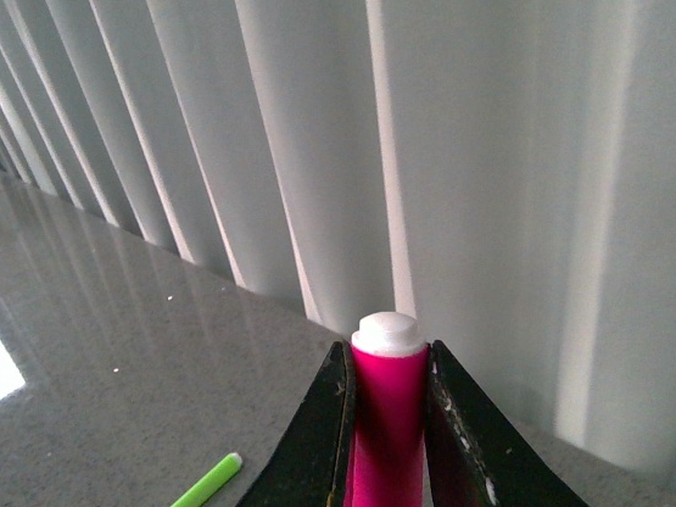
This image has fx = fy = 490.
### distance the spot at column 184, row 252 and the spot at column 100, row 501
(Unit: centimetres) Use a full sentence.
A straight line from the spot at column 184, row 252 to the spot at column 100, row 501 would be 43.6 centimetres long.

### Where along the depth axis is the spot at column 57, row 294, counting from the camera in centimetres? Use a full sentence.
From where the picture was taken, the spot at column 57, row 294 is about 76.6 centimetres away.

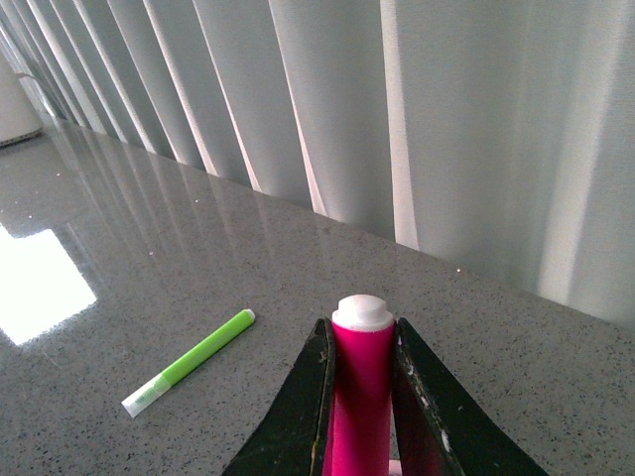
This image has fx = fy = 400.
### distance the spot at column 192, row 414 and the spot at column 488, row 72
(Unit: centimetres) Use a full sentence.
A straight line from the spot at column 192, row 414 to the spot at column 488, row 72 would be 36.5 centimetres long.

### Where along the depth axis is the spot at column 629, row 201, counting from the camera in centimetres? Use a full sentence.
From where the picture was taken, the spot at column 629, row 201 is about 26.4 centimetres away.

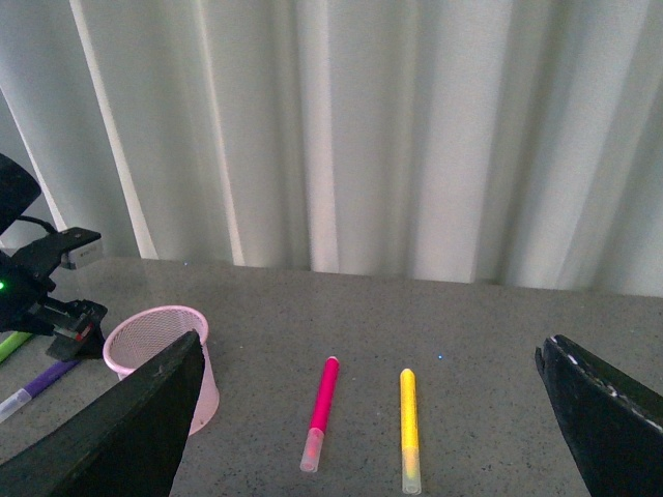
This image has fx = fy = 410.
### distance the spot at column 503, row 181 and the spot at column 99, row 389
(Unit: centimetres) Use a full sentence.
A straight line from the spot at column 503, row 181 to the spot at column 99, row 389 would be 57.0 centimetres long.

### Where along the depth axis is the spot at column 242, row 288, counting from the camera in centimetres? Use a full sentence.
From where the picture was taken, the spot at column 242, row 288 is about 62.2 centimetres away.

